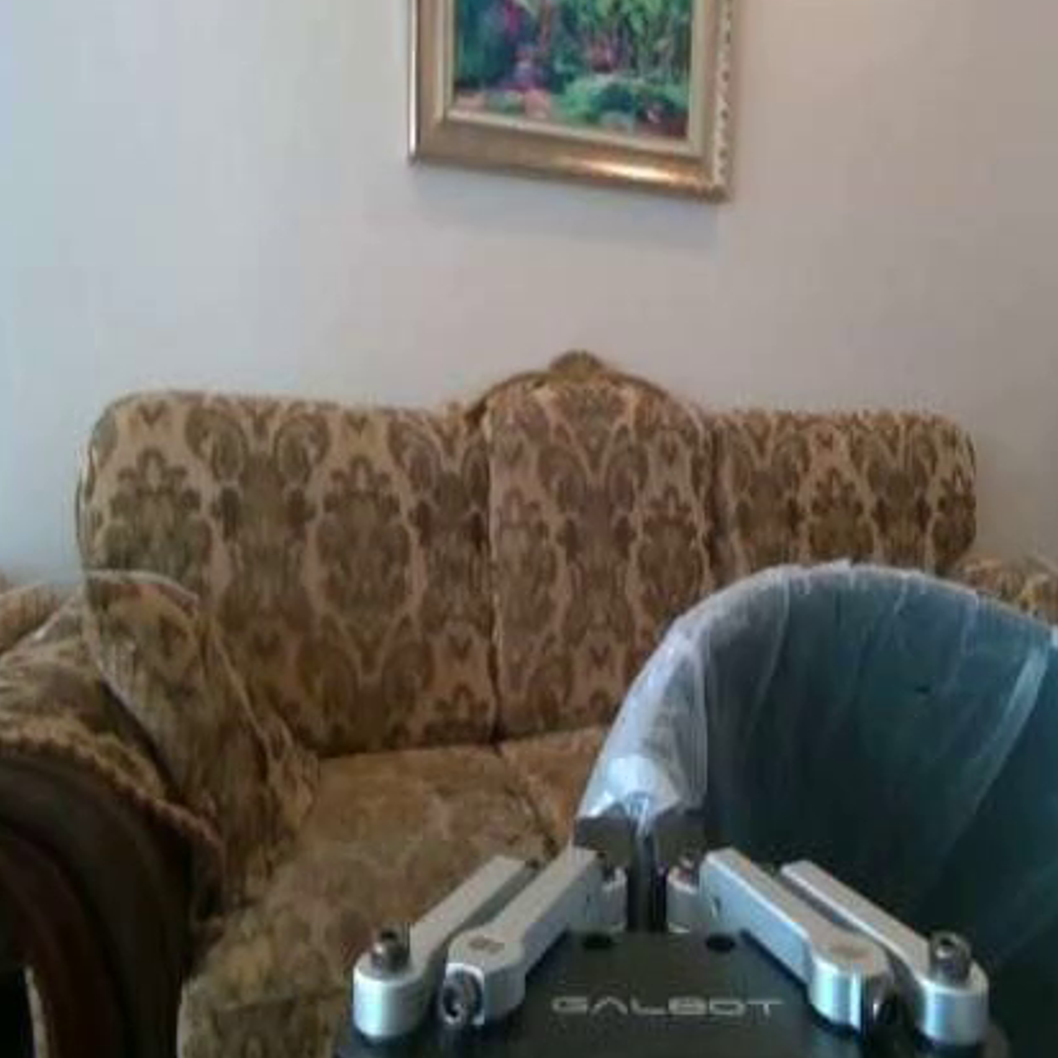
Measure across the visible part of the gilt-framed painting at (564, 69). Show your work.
Real span ≈ 79.1 cm
Endpoints: (413, 69), (728, 69)
Span in pixels = 728 - 413 = 315 px
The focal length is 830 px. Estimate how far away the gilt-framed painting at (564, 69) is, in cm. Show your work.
Depth = focal length · real span / span in pixels = 830 · 79.1 / 315 = 208.4 cm
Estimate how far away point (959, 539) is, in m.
2.113
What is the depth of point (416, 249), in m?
1.916
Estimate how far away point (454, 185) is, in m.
1.937
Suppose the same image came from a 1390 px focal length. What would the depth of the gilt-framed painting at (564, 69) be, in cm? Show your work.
Depth = focal length · real span / span in pixels = 1390 · 79.1 / 315 = 349.0 cm
